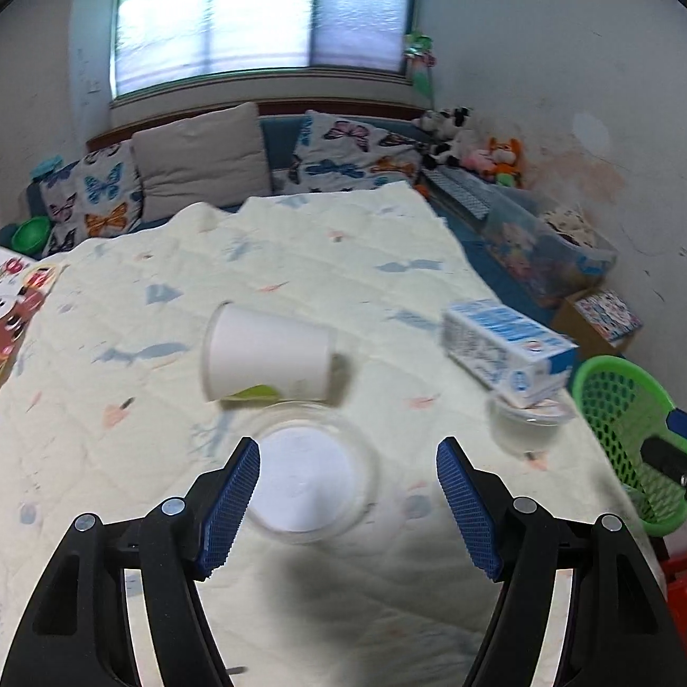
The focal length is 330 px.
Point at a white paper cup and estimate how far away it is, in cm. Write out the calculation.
Location: (268, 360)
Edges: (201, 351), (335, 353)
Size in pixels = √((335 - 201)² + (353 - 351)²) = 134 px
Physical size ≈ 8.6 cm
Depth = focal length · physical size / size in pixels = 330 · 8.6 / 134 = 21.2 cm
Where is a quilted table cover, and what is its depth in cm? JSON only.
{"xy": [83, 423], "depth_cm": 20.5}
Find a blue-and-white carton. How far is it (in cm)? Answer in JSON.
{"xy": [508, 349], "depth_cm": 21.0}
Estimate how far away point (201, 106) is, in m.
1.442
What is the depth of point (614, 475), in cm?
20.3
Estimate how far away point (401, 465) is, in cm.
21.2
